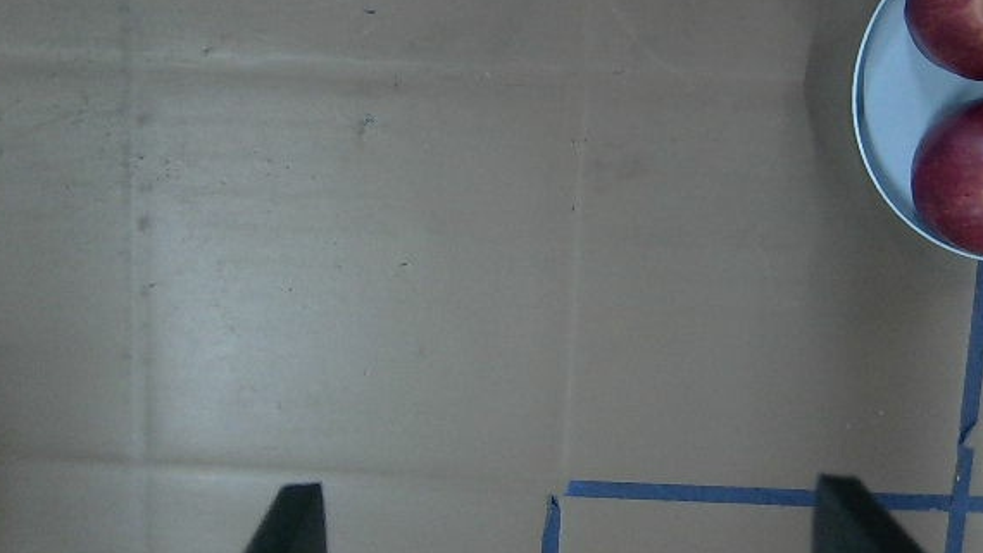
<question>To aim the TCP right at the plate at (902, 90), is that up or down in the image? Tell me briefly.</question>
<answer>Up, as the camera sees it.</answer>
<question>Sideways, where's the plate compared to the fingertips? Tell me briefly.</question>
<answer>201 millimetres to the right, more or less.</answer>
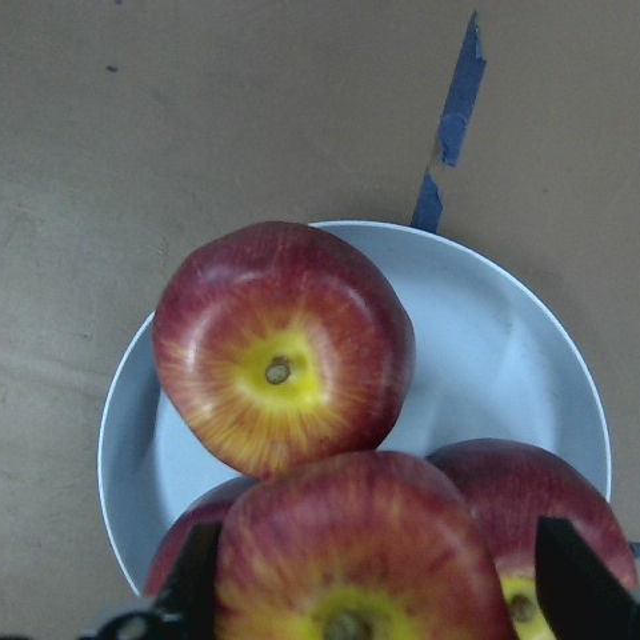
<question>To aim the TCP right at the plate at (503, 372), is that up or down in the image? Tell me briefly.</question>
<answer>Up, as the camera sees it.</answer>
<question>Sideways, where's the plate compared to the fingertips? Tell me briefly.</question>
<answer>51 millimetres to the right, more or less.</answer>
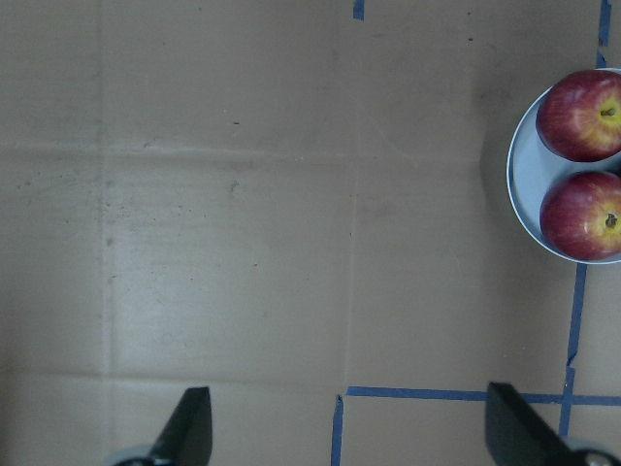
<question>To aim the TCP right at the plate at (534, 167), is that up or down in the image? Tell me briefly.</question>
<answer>Up, as the camera sees it.</answer>
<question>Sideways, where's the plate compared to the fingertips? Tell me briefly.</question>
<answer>200 millimetres to the right, more or less.</answer>
